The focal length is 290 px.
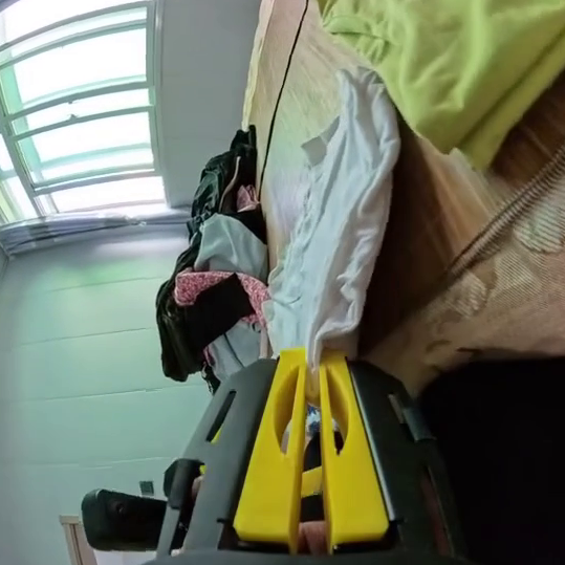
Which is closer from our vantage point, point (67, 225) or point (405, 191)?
point (405, 191)

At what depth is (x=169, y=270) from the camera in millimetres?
3016

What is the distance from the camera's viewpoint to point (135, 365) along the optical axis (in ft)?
7.96

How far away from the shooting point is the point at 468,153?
143 mm

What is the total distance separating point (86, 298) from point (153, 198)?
4.152 feet

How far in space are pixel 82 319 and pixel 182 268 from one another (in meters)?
2.15

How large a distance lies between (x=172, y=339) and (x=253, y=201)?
62.5cm

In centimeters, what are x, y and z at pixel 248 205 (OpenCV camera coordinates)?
(-11.8, -26.8, 103.1)

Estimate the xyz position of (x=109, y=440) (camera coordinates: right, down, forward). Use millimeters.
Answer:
(-1528, 1219, 2024)

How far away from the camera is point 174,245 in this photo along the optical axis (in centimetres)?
319.2

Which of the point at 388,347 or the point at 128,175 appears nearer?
the point at 388,347

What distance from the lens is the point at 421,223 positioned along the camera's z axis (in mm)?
220

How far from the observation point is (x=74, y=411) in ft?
6.90

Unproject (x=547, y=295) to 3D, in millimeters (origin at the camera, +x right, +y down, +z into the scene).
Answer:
(147, -4, 124)

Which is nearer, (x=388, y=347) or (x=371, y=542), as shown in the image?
(x=371, y=542)

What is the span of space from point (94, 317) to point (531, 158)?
320.9 centimetres

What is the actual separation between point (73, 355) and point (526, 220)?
10.348 ft

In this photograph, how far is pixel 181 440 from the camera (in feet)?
6.93

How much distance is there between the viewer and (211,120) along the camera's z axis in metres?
2.41

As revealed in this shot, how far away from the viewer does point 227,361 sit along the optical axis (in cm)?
113.9

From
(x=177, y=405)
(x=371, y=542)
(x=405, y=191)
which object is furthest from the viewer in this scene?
(x=177, y=405)

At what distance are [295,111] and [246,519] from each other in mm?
735

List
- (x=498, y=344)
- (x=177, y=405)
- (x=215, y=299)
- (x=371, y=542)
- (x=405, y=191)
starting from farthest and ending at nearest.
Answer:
(x=177, y=405), (x=215, y=299), (x=405, y=191), (x=498, y=344), (x=371, y=542)
